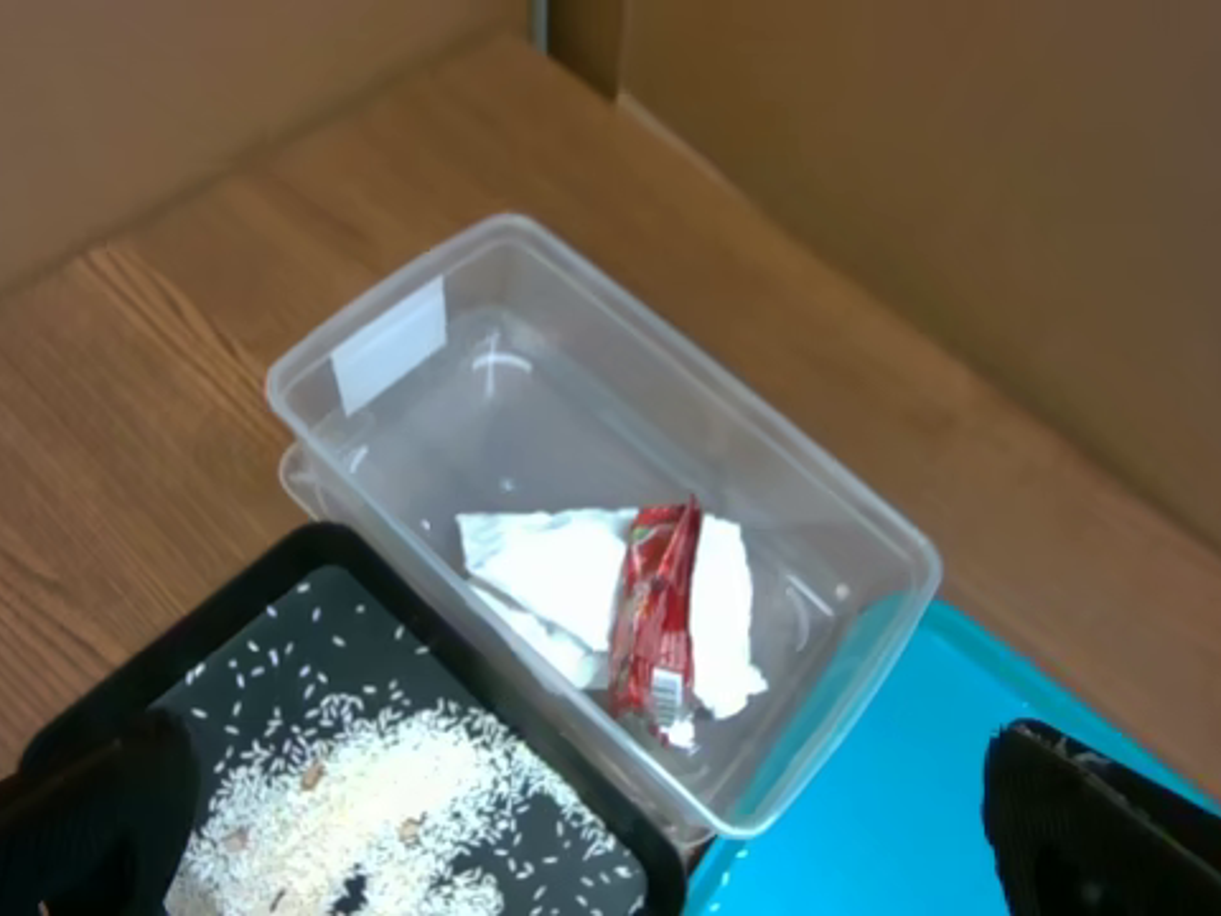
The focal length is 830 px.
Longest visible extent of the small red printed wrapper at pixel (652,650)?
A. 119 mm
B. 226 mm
A. 119 mm

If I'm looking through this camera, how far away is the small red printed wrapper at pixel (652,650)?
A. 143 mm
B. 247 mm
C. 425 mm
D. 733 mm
C. 425 mm

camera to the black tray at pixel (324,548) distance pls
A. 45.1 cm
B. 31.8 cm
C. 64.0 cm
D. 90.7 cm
A. 45.1 cm

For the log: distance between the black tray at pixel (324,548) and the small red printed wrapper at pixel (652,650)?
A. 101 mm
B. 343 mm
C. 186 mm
C. 186 mm

